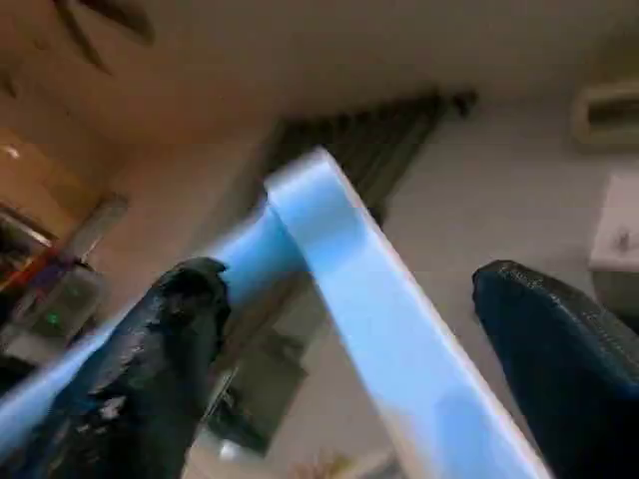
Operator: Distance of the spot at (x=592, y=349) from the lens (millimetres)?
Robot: 61
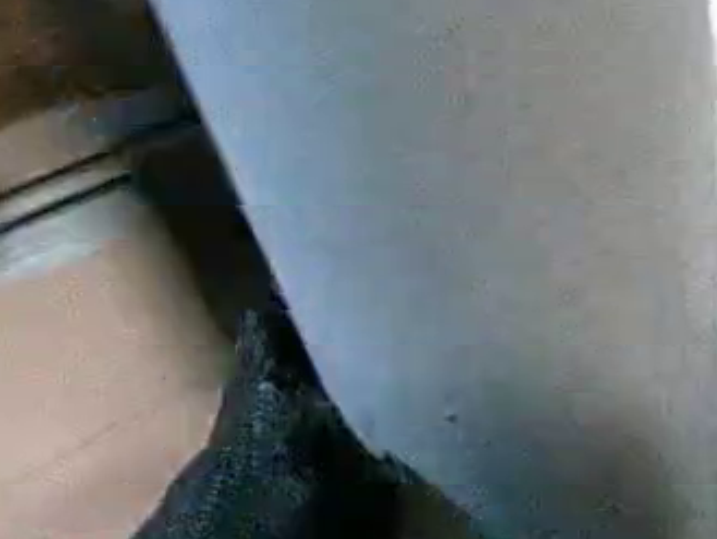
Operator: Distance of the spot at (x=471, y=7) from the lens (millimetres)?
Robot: 58
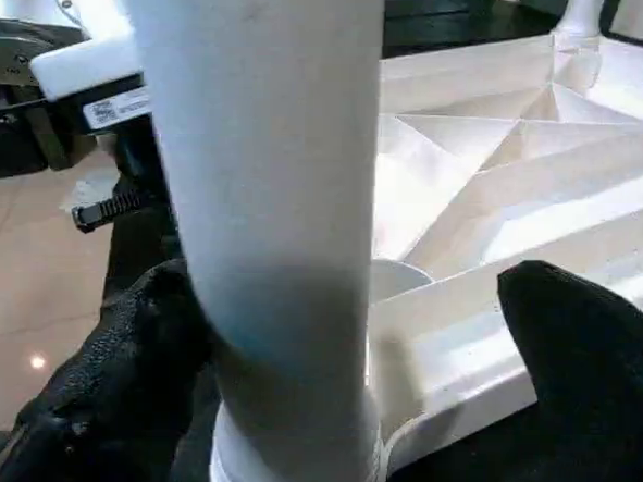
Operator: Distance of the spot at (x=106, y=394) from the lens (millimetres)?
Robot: 60
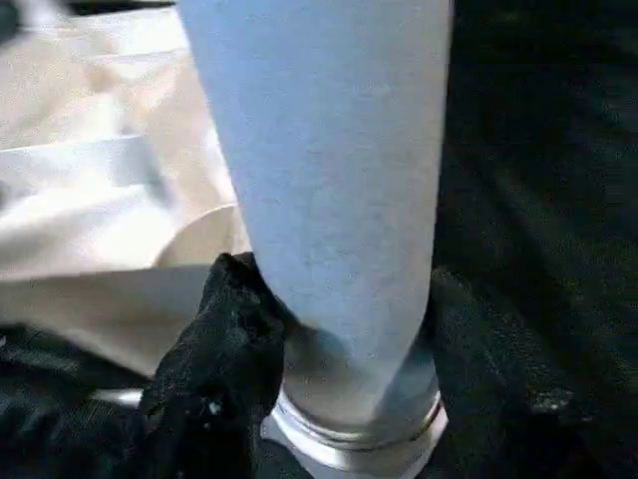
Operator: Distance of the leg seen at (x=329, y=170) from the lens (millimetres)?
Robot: 64
